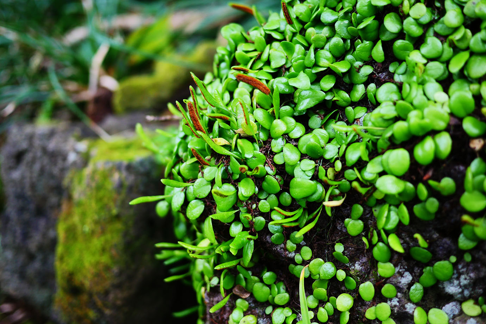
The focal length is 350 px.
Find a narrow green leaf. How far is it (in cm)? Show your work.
Location: (148, 199)
Endpoints: (128, 202), (172, 194)
Size in the image = √((172 - 128)² + (202 - 194)²) = 45 px
Physical size ≈ 2.9 cm
Depth = focal length × physical size / size in the image = 350 × 2.9 / 45 = 22.6 cm
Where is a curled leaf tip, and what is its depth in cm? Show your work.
Location: (253, 82)
Endpoints: (236, 74), (269, 91)
Size in the image = √((269 - 236)² + (91 - 74)²) = 37 px
Physical size ≈ 2.2 cm
Depth = focal length × physical size / size in the image = 350 × 2.2 / 37 = 20.8 cm
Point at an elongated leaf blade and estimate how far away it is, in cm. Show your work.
Location: (175, 183)
Endpoints: (160, 180), (192, 185)
Size in the image = √((192 - 160)² + (185 - 180)²) = 32 px
Physical size ≈ 1.9 cm
Depth = focal length × physical size / size in the image = 350 × 1.9 / 32 = 20.8 cm
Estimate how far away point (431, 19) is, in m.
0.18
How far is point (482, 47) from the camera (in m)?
0.17
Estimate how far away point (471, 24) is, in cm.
17.6
